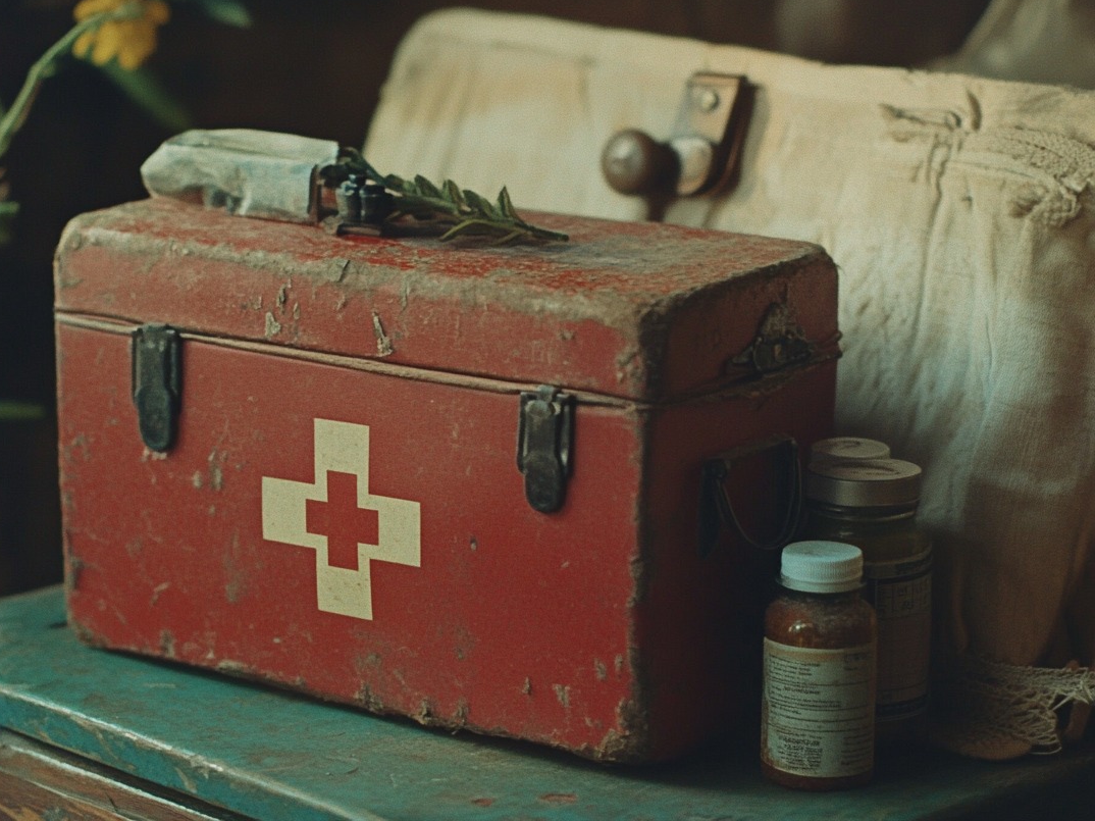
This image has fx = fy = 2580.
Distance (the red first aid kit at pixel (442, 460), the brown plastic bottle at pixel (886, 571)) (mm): 183
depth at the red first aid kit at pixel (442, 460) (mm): 1045
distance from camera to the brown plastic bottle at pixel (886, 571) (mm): 1032
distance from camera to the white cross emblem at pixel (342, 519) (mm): 1077
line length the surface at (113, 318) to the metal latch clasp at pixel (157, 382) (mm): 39
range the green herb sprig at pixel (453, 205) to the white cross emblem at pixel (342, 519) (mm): 144
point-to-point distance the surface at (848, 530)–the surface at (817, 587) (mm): 50
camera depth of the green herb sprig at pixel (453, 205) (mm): 1102
